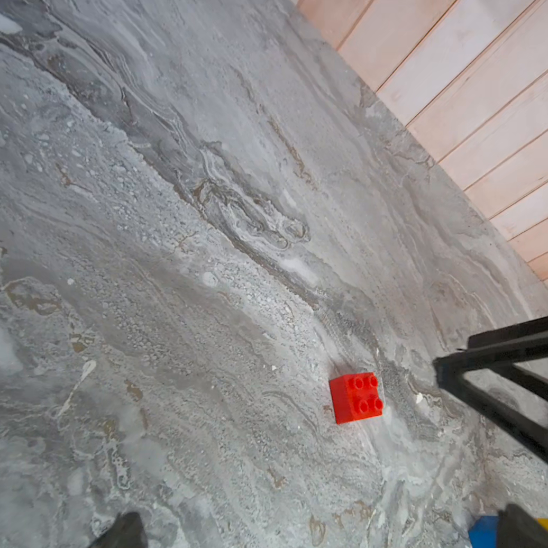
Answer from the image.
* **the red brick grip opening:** 1.4 inches
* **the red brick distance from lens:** 10.1 inches
